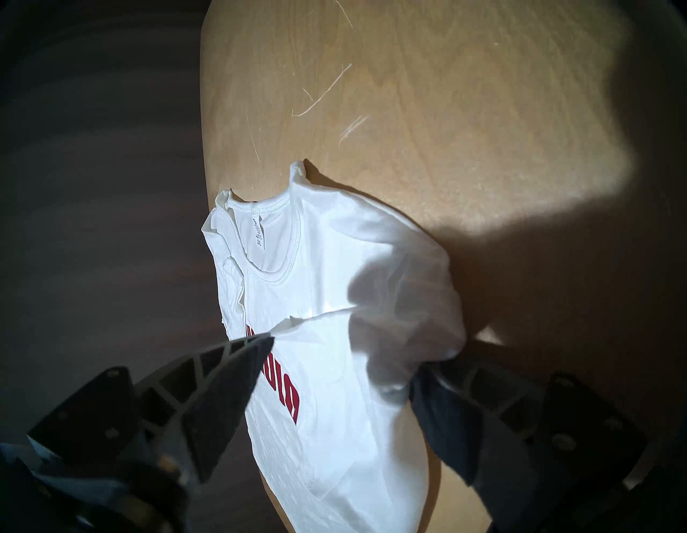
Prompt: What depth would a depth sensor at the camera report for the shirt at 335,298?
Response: That's 149 millimetres.

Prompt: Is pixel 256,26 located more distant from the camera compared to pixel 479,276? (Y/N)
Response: Y

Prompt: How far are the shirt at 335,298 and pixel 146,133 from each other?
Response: Just about 998 millimetres.

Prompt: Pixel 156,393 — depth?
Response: Maybe 64 millimetres.

